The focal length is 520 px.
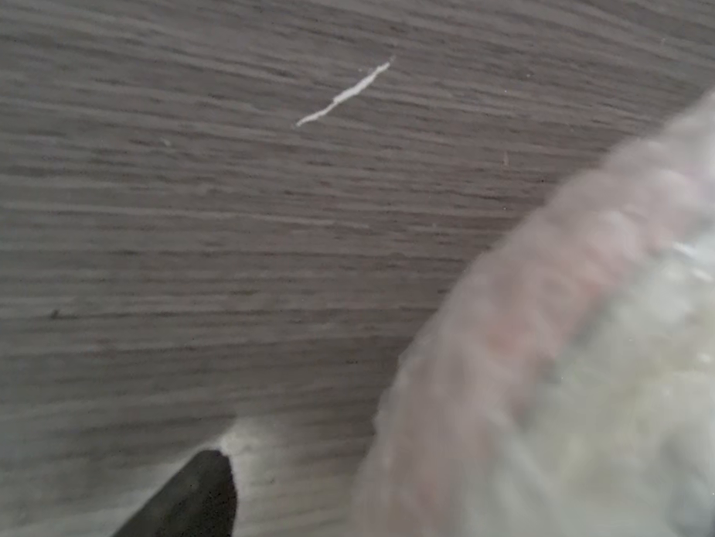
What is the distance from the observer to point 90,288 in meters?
0.101

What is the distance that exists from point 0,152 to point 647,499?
0.357ft

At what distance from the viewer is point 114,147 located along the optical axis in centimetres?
9.6

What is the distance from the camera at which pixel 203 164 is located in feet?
0.331

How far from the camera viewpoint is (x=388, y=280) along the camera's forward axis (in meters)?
0.117

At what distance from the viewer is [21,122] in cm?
9.1

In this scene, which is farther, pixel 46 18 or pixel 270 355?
pixel 270 355

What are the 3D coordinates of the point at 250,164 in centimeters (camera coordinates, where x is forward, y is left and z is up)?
(10.3, 2.0, 2.0)

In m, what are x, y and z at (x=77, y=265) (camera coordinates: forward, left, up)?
(0.099, 0.048, 0.001)

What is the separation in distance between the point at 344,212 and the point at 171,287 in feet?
0.116

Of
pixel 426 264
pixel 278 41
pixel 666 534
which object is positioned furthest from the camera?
pixel 426 264

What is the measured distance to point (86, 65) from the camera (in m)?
0.092

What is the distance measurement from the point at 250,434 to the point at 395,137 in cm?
6.5

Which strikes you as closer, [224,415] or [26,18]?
[26,18]

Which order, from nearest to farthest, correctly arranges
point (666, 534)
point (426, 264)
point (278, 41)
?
point (666, 534), point (278, 41), point (426, 264)

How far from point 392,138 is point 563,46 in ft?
0.160

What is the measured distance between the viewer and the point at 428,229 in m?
0.117

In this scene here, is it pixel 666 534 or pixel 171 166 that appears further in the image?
pixel 171 166

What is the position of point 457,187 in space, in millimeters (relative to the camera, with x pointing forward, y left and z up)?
(116, -24, 18)

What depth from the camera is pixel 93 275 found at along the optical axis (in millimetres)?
101

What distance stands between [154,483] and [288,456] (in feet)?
0.084

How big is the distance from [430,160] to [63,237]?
71mm

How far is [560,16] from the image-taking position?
0.113 m
